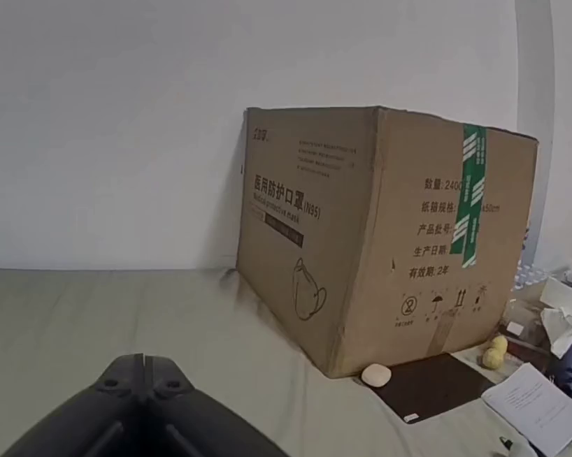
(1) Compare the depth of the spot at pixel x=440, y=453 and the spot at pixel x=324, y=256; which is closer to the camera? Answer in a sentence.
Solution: Pretty sure it's the spot at pixel x=440, y=453.
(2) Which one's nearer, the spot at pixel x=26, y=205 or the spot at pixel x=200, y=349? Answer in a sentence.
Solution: The spot at pixel x=200, y=349 is the nearer one.
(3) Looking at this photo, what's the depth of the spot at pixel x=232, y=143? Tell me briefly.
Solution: Somewhere near 117.4cm.
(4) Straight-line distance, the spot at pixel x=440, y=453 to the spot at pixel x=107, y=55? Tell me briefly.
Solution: Around 117.3cm, point to point.
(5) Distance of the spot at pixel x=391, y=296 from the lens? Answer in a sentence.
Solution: It's about 75.2cm away.
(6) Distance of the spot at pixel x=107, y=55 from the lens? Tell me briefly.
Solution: Roughly 94.0cm from the viewpoint.
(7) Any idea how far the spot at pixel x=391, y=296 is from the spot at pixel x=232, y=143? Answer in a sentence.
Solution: That's roughly 67.2cm.
